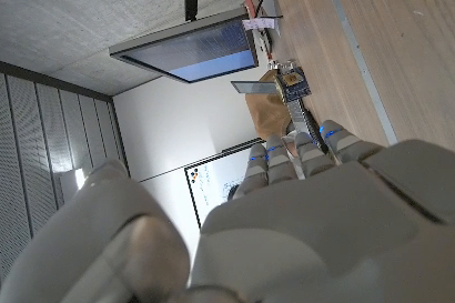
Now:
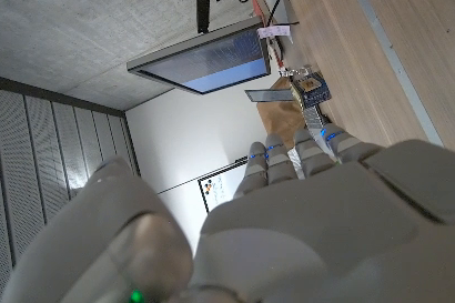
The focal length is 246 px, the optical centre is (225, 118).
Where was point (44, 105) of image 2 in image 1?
[28, 87]
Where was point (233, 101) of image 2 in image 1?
[221, 91]
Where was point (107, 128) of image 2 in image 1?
[93, 113]
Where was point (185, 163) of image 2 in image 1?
[173, 151]
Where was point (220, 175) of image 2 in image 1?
[206, 164]
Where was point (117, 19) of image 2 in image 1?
[104, 1]
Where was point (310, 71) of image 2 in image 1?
[294, 65]
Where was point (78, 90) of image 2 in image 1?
[63, 72]
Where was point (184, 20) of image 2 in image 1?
[175, 6]
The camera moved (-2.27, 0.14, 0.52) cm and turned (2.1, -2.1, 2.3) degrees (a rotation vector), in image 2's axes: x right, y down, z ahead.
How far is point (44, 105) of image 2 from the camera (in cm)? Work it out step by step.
Same point in image 1: (28, 87)
Lens distortion: small
With the camera's turn undone = (28, 87) rotated by (-2.1, 2.1, -2.3) degrees = (42, 104)
Disparity in x = 42 - 44 = -2 px, too small to triangulate
Depth: about 172.3 cm
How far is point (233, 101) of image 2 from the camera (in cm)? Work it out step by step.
Same point in image 1: (221, 91)
Lens distortion: small
With the camera's turn undone = (221, 91) rotated by (-2.1, 2.1, -2.3) degrees = (229, 100)
Disparity in x = 229 - 233 = -4 px, too small to triangulate
Depth: about 227.3 cm
